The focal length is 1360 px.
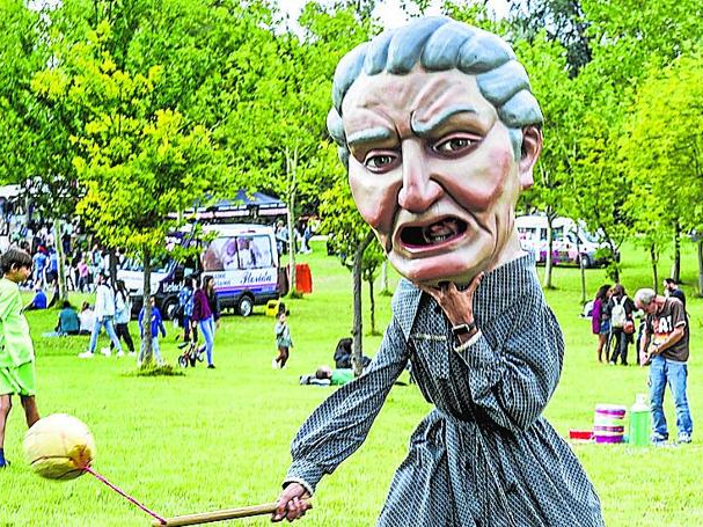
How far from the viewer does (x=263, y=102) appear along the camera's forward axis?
32.7 m

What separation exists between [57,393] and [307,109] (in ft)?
48.3

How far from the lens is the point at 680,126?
95.7 ft

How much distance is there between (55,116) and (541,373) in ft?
85.8

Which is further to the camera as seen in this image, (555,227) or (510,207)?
(555,227)

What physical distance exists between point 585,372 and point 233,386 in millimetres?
6265

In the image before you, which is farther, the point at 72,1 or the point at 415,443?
the point at 72,1

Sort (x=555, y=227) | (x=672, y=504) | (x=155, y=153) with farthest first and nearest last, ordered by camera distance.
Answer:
(x=555, y=227) → (x=155, y=153) → (x=672, y=504)

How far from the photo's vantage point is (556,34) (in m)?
59.4

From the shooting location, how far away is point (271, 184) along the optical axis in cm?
3694

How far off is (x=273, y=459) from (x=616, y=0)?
36.4 metres

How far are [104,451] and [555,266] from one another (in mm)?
36940

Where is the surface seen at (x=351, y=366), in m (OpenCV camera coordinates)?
(0.00, 1.54, 20.34)

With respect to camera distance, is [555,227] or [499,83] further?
[555,227]

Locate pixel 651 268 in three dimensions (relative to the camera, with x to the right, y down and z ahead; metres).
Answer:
(10.20, 0.16, 46.31)

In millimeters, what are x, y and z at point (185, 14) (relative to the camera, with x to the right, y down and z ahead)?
(-3638, -5470, 29923)

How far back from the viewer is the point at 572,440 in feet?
45.4

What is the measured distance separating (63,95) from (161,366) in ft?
20.7

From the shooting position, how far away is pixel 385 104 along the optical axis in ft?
15.1

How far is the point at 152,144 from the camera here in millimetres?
21704

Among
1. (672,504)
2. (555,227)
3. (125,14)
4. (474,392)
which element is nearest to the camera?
(474,392)

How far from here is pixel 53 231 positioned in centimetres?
4019

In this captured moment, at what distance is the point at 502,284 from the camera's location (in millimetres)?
4679
